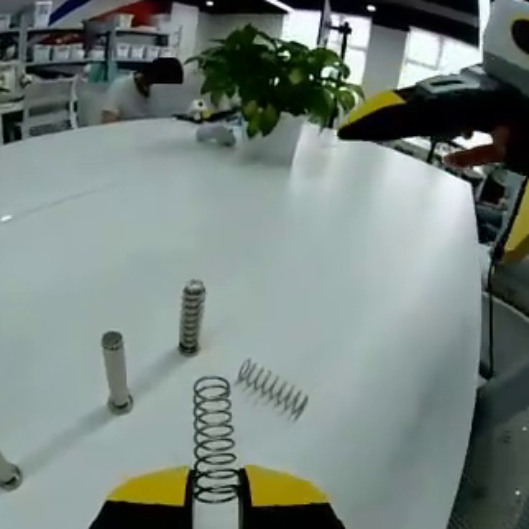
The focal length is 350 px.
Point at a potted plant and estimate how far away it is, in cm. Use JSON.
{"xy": [288, 84], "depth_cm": 60.3}
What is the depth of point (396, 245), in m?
0.475
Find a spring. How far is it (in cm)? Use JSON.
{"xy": [281, 393], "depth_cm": 23.5}
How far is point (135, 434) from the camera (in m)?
0.197
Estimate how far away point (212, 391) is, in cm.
23.1
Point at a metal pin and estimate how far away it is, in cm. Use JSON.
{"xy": [7, 473], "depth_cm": 14.6}
